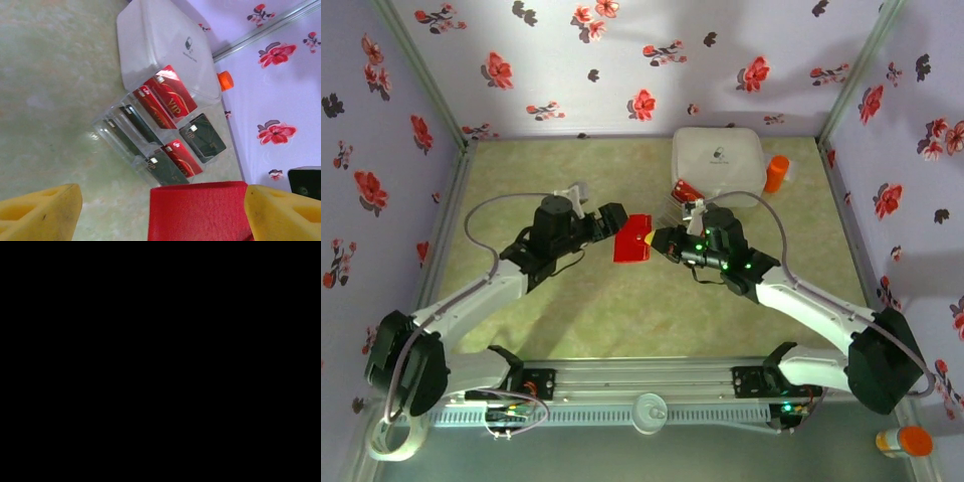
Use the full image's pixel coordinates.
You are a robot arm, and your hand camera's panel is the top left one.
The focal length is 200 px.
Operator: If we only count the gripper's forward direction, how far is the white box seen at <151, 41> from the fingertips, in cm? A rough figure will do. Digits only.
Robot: 30
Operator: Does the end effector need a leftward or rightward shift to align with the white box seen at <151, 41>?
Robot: left
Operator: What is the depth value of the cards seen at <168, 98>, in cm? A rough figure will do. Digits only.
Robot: 33
